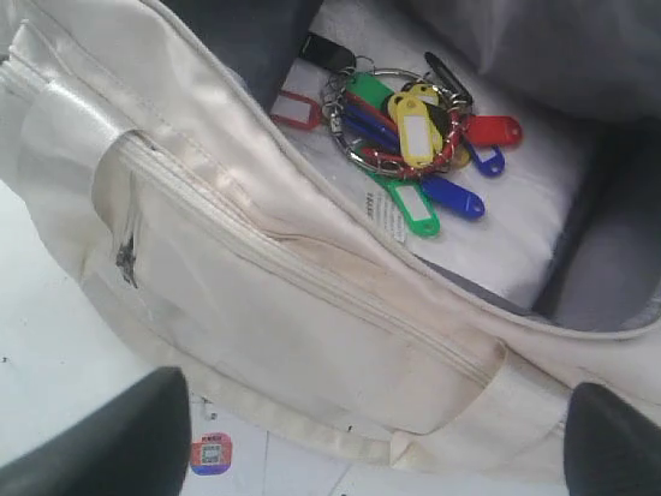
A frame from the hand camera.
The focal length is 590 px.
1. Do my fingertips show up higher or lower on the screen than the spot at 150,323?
Lower.
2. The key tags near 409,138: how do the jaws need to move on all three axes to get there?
0.8 in to the right, 0.6 in up, 11.0 in forward.
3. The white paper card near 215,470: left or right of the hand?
Left.
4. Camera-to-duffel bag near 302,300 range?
11.3 in.
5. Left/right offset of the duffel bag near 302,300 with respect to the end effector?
1.5 in to the left.
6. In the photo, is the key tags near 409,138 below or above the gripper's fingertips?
Above.
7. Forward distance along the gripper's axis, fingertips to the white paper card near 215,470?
8.3 in.
